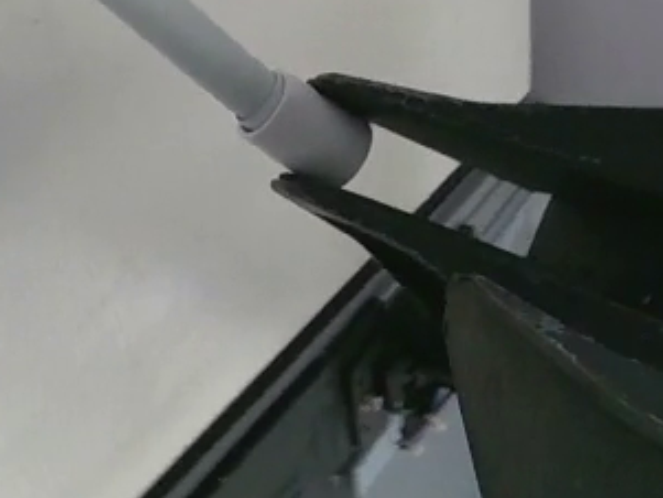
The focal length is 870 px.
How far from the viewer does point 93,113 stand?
33.0 centimetres

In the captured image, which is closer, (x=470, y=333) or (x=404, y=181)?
(x=470, y=333)

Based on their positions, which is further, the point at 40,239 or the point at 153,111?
the point at 153,111

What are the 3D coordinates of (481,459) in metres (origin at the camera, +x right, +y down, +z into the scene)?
(0.022, 0.031, 0.135)

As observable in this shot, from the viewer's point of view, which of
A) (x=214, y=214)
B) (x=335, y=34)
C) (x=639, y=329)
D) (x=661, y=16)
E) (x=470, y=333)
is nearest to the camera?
(x=470, y=333)

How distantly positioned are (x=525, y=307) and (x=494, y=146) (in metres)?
0.084

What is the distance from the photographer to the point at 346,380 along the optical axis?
0.561 metres

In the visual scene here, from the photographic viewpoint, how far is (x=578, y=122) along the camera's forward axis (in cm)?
19.7

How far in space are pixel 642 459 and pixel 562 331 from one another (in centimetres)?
3.6

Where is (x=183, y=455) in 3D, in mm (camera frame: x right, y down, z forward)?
(-75, 103, 436)

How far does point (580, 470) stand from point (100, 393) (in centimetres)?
29.8

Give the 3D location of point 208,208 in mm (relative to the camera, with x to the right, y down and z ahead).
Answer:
(-59, -20, 409)

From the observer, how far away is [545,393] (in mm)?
108

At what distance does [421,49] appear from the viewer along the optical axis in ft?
1.911

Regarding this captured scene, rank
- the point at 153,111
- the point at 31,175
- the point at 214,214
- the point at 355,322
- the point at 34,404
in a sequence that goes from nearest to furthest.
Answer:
the point at 31,175
the point at 34,404
the point at 153,111
the point at 214,214
the point at 355,322

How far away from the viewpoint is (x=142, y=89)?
0.353 metres

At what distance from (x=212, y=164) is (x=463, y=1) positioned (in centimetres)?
30.2

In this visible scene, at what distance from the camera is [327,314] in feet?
1.762

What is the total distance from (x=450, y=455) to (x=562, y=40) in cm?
38.2

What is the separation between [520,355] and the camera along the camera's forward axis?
11.7 centimetres

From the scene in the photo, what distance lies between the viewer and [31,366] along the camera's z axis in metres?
0.327

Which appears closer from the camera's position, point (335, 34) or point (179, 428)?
point (179, 428)

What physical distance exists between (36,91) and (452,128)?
0.557 feet
